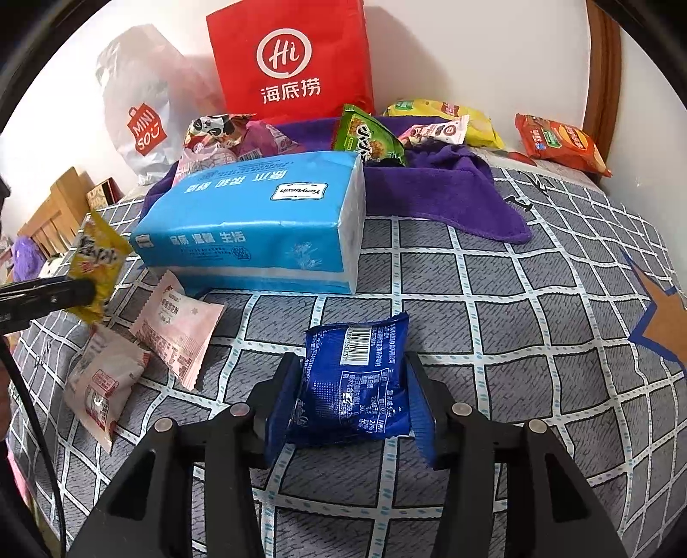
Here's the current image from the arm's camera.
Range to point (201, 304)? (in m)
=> 0.136 metres
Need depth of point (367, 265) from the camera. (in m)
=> 0.167 metres
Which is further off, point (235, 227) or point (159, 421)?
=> point (235, 227)
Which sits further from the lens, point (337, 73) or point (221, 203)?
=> point (337, 73)
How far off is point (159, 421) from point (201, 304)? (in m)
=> 0.086 metres
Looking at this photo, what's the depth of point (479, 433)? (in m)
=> 0.062 metres
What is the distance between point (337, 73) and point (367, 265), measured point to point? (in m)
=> 0.302 metres
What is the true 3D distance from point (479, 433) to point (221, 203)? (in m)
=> 0.157 metres
